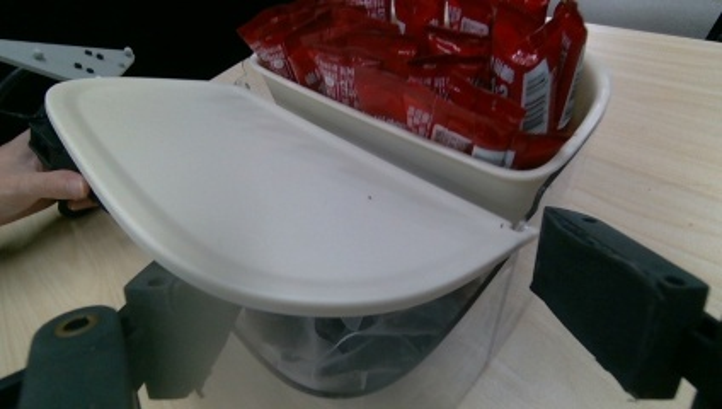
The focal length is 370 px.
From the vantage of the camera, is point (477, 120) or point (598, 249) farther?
point (477, 120)

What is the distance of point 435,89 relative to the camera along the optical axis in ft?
0.411

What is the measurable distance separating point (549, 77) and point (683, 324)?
0.079m

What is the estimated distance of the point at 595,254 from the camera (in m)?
0.076

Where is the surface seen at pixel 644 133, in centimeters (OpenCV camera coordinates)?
(21.8, -5.4, 28.2)

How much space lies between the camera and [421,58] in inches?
5.11

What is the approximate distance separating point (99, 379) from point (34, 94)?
298 millimetres

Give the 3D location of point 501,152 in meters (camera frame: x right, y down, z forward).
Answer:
(0.041, -0.015, 0.108)

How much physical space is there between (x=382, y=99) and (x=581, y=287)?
0.085 metres

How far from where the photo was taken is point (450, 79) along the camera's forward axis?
12.0 centimetres

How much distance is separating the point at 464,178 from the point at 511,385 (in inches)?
5.25

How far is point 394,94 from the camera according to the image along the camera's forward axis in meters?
0.125

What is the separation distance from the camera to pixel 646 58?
340 millimetres

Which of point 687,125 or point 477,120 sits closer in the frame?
point 477,120

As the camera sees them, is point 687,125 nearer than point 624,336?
No

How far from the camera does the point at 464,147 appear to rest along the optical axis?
0.376ft

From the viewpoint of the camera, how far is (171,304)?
6.5cm
